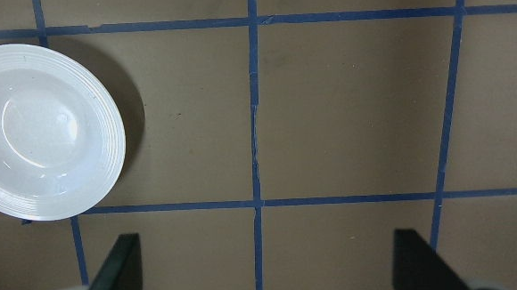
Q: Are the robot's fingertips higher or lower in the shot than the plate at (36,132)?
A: lower
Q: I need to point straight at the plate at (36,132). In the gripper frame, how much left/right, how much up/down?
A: 25.4 centimeters to the left, then 3.0 centimeters down
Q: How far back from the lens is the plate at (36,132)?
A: about 50.8 centimeters
